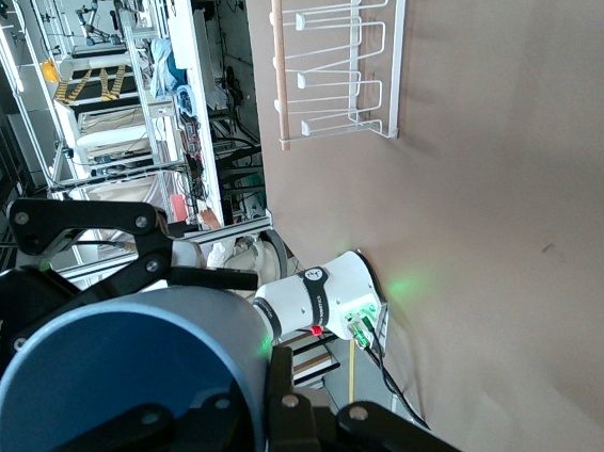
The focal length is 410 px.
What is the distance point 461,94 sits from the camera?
1.804 ft

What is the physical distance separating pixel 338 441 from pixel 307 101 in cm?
91.7

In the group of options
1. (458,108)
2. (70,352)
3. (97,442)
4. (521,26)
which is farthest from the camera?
(458,108)

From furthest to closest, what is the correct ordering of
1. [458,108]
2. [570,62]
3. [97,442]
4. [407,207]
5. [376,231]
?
1. [376,231]
2. [407,207]
3. [458,108]
4. [570,62]
5. [97,442]

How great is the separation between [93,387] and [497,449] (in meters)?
0.703

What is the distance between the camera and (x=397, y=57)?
652 mm

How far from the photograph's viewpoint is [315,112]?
3.053ft

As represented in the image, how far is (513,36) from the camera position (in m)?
0.457

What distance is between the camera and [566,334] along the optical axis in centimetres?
49.2

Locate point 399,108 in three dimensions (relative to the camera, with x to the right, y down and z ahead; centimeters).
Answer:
(16.2, -19.6, 68.3)

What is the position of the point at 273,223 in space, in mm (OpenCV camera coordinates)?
(-111, -11, 1613)

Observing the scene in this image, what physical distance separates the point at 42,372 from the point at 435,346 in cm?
72.8

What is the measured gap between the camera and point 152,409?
0.364 ft

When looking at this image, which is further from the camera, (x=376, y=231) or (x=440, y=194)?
(x=376, y=231)

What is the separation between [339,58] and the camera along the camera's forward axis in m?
0.810

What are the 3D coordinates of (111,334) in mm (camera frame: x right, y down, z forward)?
(-74, 42, 158)

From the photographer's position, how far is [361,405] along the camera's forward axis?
0.112 m

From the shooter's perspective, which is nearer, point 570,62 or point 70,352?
point 70,352

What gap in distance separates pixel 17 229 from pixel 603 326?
0.534m

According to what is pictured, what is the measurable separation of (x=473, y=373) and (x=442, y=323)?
91 mm

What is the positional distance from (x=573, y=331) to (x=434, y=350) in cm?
30.8

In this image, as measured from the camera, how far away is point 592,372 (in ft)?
1.547

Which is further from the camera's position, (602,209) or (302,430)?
(602,209)
